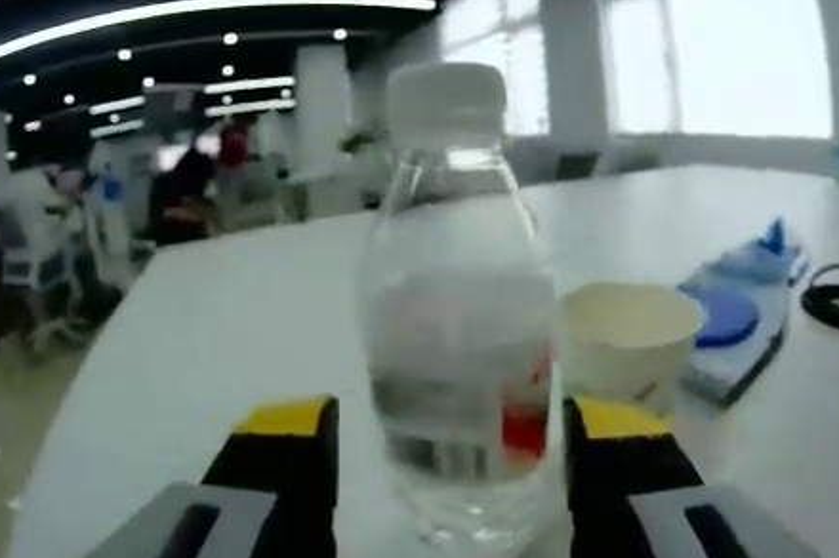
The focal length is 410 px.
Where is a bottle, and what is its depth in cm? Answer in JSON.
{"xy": [454, 277], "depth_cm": 8.9}
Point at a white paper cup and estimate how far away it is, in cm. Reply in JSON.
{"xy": [628, 334], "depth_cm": 17.4}
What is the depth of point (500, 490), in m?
0.098
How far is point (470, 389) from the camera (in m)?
0.090
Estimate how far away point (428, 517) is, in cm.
10.5
